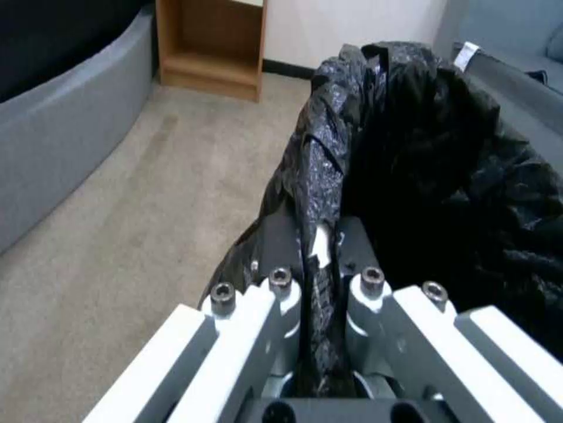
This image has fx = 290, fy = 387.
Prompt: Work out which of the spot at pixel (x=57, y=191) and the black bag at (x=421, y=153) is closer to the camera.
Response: the black bag at (x=421, y=153)

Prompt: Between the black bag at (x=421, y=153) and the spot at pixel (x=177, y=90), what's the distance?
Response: 112.8 centimeters

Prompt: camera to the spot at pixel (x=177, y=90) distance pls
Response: 114.0 centimeters

